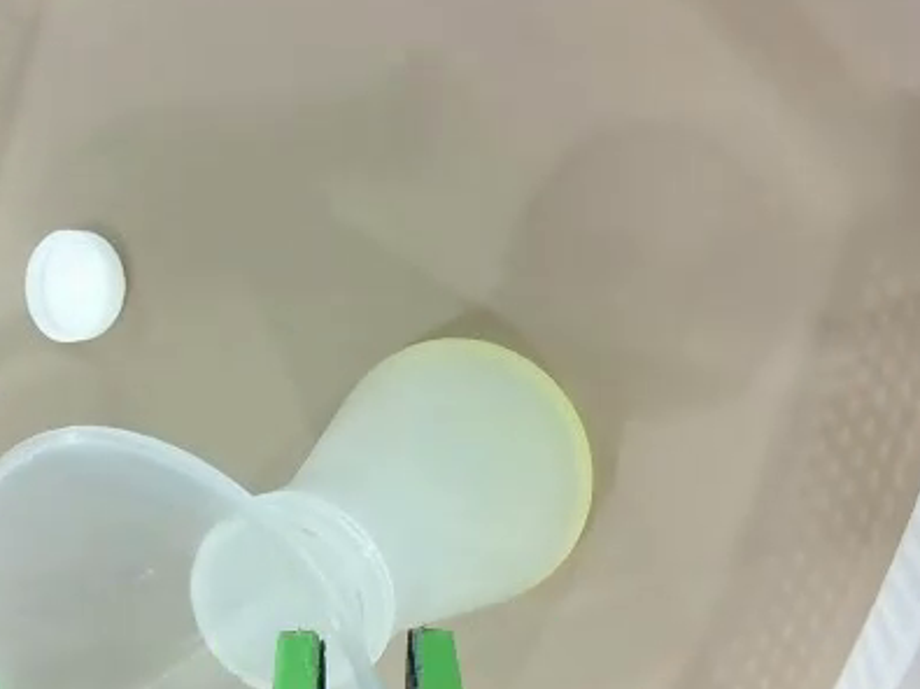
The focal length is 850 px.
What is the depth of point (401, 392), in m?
0.299
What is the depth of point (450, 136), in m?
0.314
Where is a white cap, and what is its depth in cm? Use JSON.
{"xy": [75, 273], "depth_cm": 38.6}
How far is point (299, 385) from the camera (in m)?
0.357
